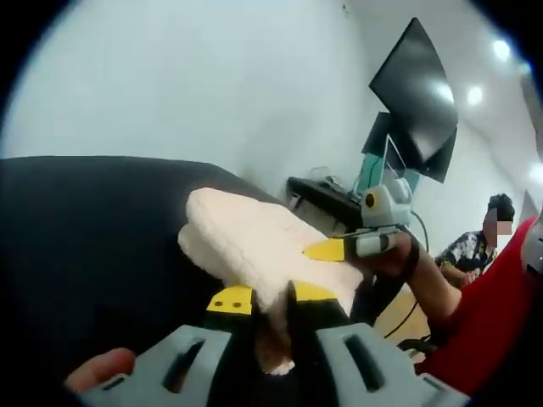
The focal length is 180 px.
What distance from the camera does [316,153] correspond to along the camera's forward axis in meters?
1.319

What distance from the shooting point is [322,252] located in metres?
0.202

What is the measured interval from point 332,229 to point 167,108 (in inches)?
46.22

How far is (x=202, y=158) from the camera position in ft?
2.186

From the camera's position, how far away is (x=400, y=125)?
43.1 cm

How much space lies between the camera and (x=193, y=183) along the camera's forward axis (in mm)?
417

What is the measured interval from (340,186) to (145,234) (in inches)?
63.24

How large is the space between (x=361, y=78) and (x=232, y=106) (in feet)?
4.600

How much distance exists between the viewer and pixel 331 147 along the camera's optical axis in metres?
1.447

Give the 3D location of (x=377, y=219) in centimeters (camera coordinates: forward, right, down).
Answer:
(25.6, 16.3, 2.3)

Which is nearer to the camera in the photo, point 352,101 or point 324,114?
point 324,114

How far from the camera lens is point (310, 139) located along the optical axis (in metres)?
1.175

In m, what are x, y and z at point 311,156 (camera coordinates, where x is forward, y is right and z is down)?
(1.302, 0.268, -0.364)

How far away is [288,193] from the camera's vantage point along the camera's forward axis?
4.377 feet

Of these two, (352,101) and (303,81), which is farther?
(352,101)

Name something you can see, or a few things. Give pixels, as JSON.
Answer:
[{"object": "towel", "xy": [254, 242]}]

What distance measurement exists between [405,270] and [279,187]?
1.019 m

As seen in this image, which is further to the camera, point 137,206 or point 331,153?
point 331,153
